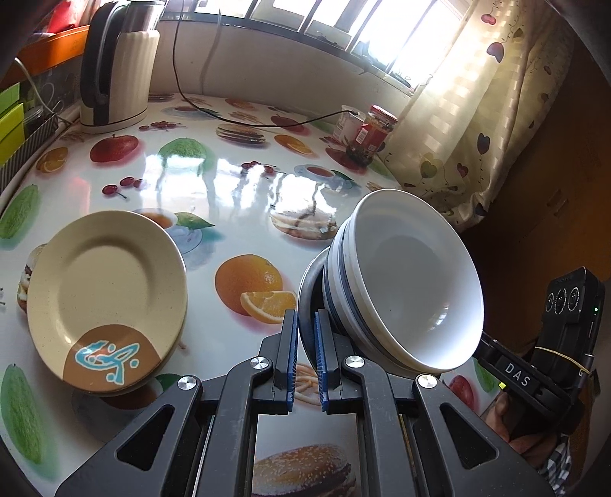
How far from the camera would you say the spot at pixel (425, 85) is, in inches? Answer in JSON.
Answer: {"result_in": 18}
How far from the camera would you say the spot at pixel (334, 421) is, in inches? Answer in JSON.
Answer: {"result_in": 6}
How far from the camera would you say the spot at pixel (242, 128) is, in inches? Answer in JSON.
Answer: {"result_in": 15}
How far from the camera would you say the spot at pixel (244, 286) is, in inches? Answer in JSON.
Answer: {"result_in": 8}
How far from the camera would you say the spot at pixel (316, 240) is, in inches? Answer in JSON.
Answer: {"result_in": 11}
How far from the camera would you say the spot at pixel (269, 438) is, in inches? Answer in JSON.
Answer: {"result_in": 5}
